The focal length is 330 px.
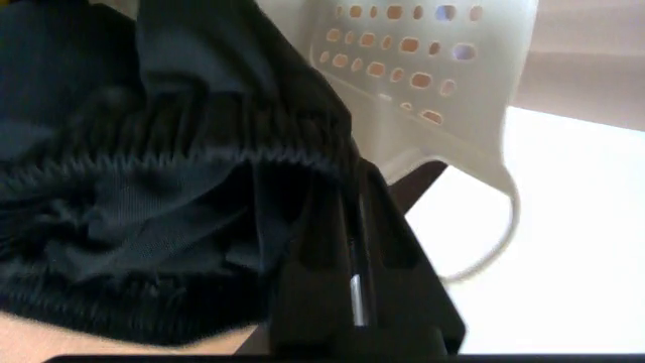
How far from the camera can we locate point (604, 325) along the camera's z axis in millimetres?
415

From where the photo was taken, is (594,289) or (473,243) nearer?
(594,289)

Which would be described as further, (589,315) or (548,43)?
(548,43)

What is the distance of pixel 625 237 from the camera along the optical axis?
0.451 meters

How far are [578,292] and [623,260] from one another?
0.071 meters

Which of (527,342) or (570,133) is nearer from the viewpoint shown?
(527,342)

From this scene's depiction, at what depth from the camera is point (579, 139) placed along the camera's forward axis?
554mm

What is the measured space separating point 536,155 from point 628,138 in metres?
0.122

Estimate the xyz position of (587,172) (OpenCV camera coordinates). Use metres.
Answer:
(0.418, -0.016, 0.520)

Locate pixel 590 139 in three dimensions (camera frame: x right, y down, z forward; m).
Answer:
(0.443, -0.073, 0.545)

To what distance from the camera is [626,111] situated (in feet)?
1.605

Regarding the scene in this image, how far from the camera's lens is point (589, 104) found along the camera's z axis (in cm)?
52.4

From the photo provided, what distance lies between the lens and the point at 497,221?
1.839 ft

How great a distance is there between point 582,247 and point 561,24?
1.104 feet

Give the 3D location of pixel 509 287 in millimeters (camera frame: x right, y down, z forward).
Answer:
(281, 159, 497)

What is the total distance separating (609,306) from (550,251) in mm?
93

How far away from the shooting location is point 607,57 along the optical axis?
478 mm

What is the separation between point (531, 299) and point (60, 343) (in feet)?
2.314

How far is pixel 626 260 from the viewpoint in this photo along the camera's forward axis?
1.436 feet

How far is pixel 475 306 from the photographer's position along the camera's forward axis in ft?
1.676

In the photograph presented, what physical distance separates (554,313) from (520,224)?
5.57 inches
